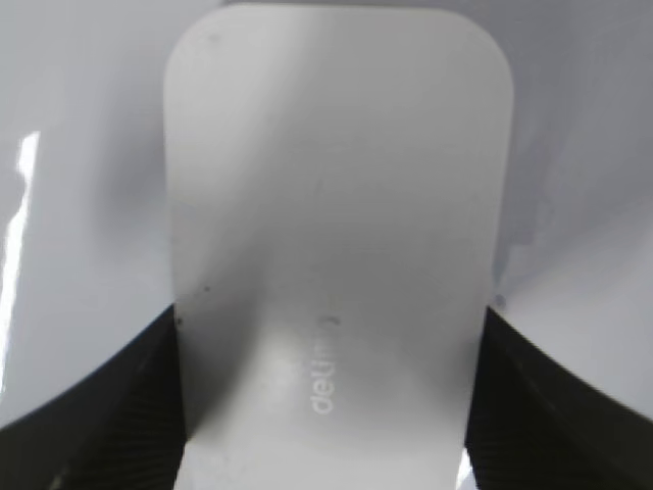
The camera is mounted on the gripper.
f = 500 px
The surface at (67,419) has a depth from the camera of 0.073 m.
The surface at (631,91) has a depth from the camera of 0.110 m.
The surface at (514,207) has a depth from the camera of 0.121 m.
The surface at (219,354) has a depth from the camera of 0.101 m.
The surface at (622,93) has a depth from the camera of 0.110 m.
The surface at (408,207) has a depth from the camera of 0.089 m.
